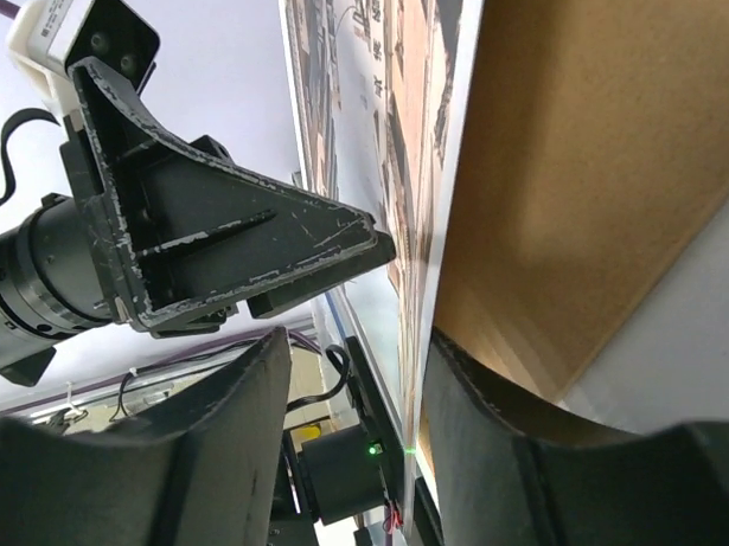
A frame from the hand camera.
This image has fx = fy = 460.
Which one is closer to the lens, pixel (x=502, y=82) or pixel (x=352, y=354), in this image?
Answer:
pixel (x=502, y=82)
What depth would a depth sensor at the camera report for pixel (x=113, y=351)?
Answer:
0.687 meters
From this vantage point, how far off is the board @ (x=596, y=145)?
Answer:
0.075 meters
How far does the camera sit from pixel (x=114, y=108)?
Answer:
0.164 meters
Between pixel (x=320, y=75) and the board @ (x=596, y=145), what's the distance?
Answer:
0.201 meters
Depth to pixel (x=325, y=164), please.
Answer:
0.298 meters
Pixel (x=576, y=341) and pixel (x=320, y=75): which is further from the camera?
Answer:
pixel (x=320, y=75)
